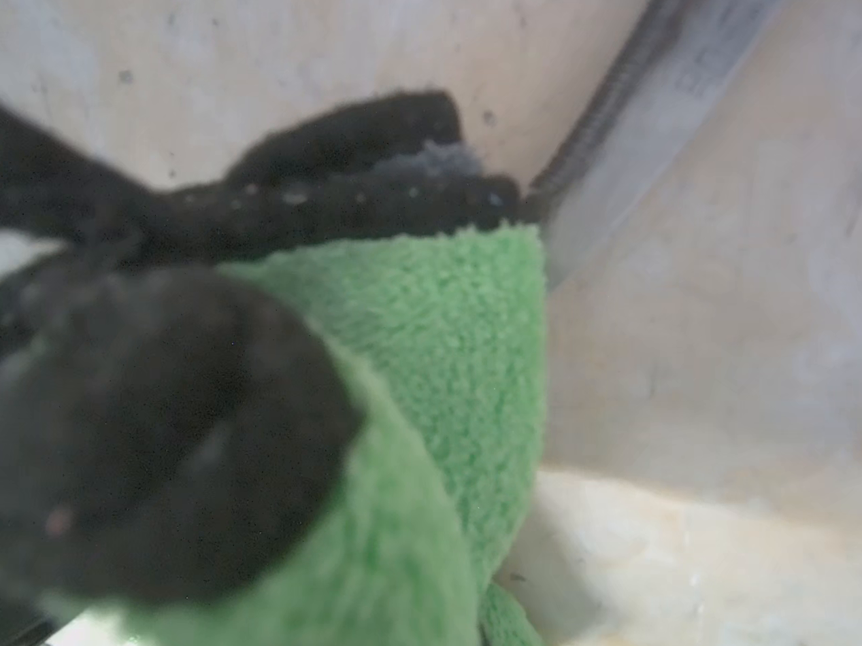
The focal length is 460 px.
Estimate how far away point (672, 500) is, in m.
0.096
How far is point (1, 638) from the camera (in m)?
0.104
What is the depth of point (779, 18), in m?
0.061
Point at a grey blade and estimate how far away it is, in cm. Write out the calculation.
Position in the image: (697, 47)
Opposite edges: (635, 29), (727, 82)
Apparent size = sqrt((727 - 635)**2 + (82 - 29)**2) = 106 px
Real size ~ 1.5 cm
Depth = focal length * real size / apparent size = 460 * 1.5 / 106 = 6.5 cm
